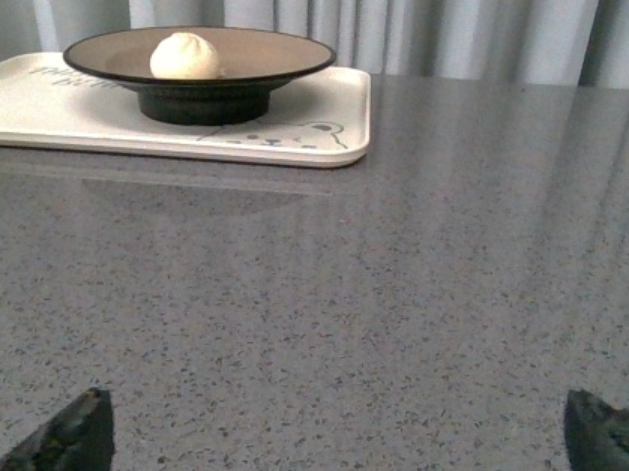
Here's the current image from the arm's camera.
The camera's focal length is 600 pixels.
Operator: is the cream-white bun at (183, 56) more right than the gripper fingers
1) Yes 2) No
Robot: 2
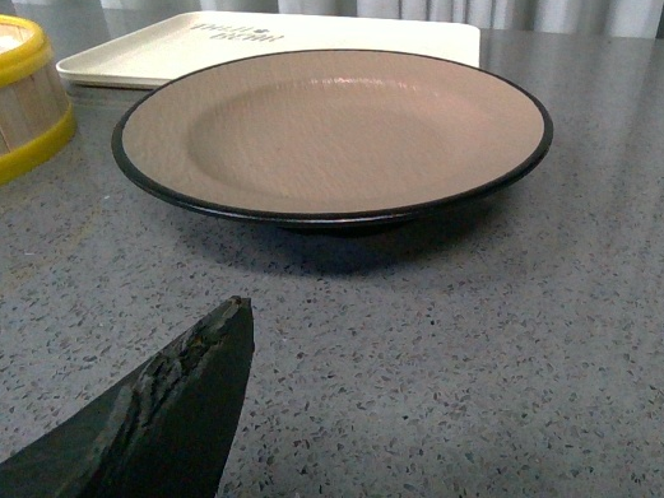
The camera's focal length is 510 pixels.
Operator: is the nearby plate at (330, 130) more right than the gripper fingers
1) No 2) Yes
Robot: 1
